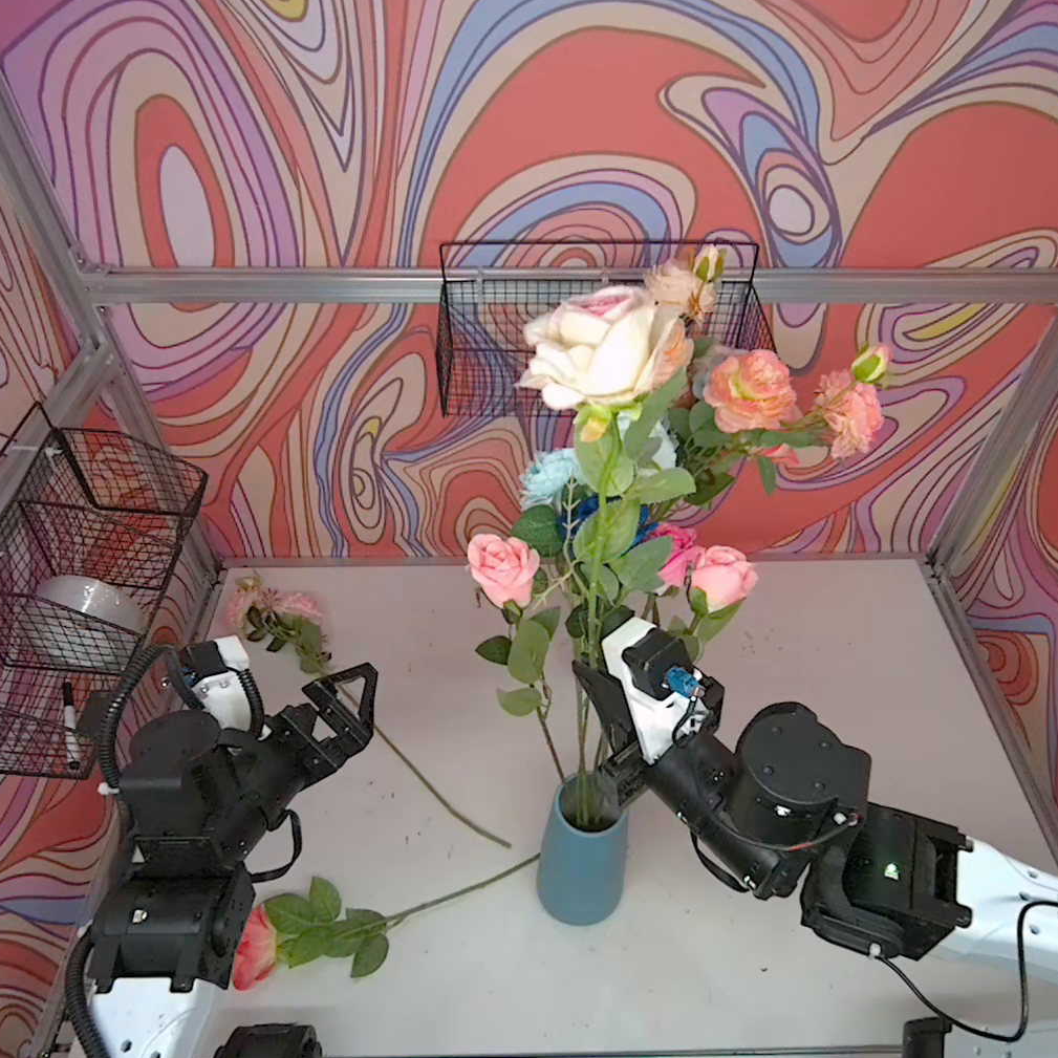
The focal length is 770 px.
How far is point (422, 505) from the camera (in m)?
1.207
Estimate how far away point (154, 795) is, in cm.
48.0
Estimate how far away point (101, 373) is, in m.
0.934
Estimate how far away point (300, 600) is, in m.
1.113
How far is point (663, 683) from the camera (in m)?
0.452
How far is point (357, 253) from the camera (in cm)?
92.0
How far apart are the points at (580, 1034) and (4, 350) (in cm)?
93.1
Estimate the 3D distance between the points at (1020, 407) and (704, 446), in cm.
60.7
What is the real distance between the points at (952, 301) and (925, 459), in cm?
24.2
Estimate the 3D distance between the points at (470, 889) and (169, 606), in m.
0.648
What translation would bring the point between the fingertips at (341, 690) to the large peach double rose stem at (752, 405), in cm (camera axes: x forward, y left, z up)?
-3.6, -36.6, 25.0
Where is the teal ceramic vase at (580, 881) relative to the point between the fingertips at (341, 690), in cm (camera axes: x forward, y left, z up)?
18.8, -22.7, -23.5
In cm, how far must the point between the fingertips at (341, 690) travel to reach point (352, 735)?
10.5
